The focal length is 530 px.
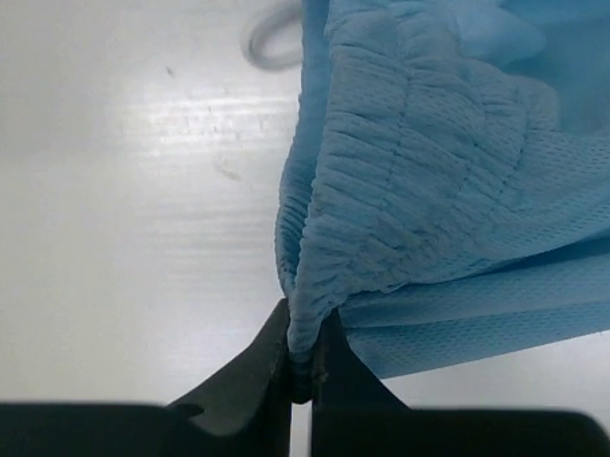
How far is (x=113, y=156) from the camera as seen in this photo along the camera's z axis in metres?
0.278

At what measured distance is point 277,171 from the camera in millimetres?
275

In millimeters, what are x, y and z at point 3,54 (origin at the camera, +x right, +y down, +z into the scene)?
(-150, -86, 271)

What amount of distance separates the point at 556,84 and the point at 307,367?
0.200 metres

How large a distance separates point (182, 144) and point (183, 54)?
0.044 meters

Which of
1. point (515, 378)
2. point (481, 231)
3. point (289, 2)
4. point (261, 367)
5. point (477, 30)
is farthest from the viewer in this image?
point (515, 378)

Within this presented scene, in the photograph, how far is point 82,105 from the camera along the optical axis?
0.899 ft

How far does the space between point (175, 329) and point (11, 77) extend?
15.4 centimetres

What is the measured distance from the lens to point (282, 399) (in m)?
0.079

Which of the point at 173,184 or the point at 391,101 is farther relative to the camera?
the point at 173,184

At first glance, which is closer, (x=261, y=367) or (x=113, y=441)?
(x=113, y=441)

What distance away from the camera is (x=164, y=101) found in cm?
27.2

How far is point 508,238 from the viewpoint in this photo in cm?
20.4

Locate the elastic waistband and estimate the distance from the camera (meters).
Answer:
[397,211], 0.155 meters

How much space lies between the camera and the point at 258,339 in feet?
0.361

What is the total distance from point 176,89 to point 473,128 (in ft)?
0.508

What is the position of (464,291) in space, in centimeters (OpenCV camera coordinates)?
(6.4, 2.5, 20.8)

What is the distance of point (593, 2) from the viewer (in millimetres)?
232
